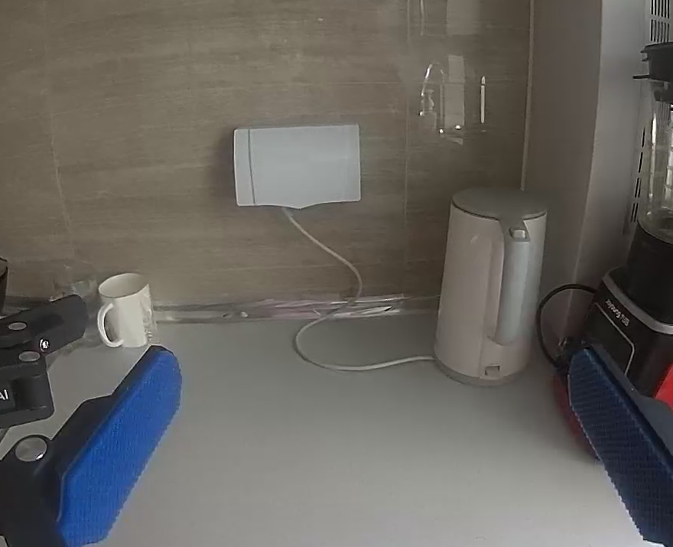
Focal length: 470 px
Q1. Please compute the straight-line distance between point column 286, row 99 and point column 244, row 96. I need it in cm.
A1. around 6.5 cm

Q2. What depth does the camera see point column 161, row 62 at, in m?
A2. around 0.634 m

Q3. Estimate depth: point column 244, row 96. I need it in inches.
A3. around 26.2 in

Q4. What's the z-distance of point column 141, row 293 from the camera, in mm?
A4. around 711 mm

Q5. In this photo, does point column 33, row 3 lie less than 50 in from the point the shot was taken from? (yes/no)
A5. yes

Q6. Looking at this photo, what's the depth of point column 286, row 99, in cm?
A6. around 67.1 cm

